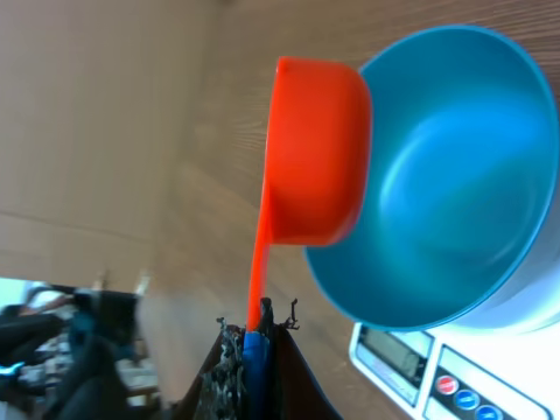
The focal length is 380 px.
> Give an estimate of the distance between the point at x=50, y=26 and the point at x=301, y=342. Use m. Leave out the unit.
0.744
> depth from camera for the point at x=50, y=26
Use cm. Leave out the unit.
70.7
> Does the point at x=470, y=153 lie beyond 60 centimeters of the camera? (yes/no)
No
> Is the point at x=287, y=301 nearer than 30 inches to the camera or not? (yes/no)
Yes
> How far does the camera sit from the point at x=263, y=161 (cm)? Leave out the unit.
56.9
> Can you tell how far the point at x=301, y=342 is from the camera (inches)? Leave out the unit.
16.1
